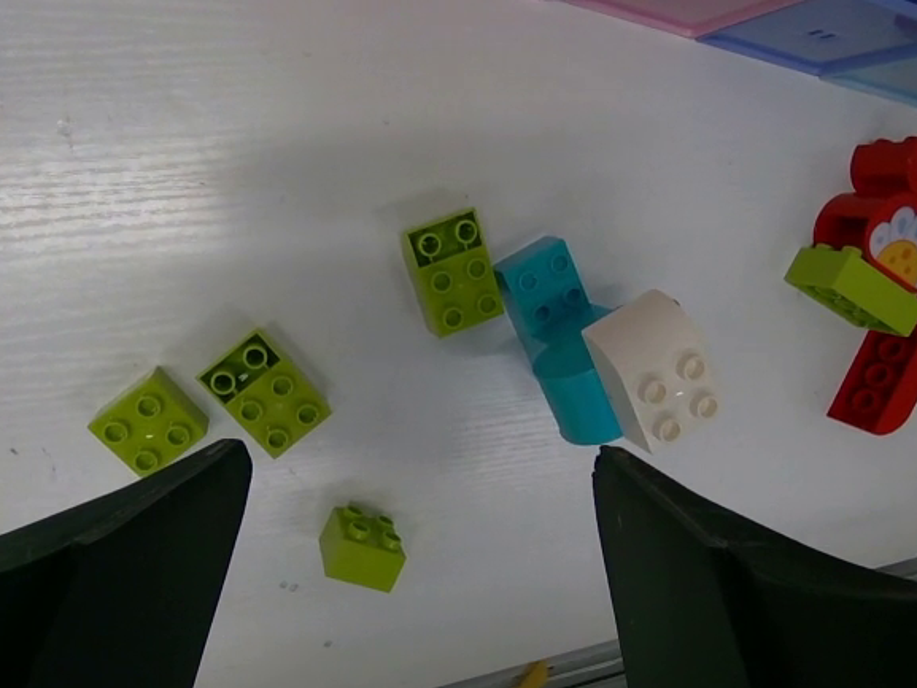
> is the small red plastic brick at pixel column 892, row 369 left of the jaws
Nope.
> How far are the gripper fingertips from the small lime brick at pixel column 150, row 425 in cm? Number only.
14.1
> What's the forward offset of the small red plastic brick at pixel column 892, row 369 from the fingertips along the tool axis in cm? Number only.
14.5
